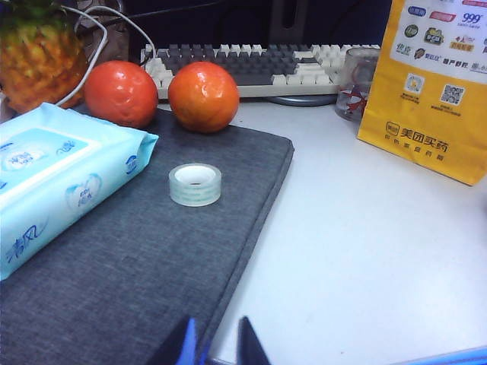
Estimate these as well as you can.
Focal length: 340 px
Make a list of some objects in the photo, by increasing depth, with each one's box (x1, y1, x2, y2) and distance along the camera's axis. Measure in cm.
- dark gray mat: [0, 110, 294, 365], 22.6 cm
- blue wet wipes pack: [0, 103, 158, 280], 26.8 cm
- clear tape roll: [169, 163, 221, 207], 29.8 cm
- orange round fruit: [84, 60, 158, 129], 36.3 cm
- orange round fruit: [168, 62, 240, 133], 36.7 cm
- yellow paper bag: [358, 0, 487, 185], 38.8 cm
- orange pineapple: [0, 0, 87, 113], 39.4 cm
- clear glass cup: [335, 47, 380, 122], 50.2 cm
- black and white keyboard: [141, 44, 380, 100], 56.3 cm

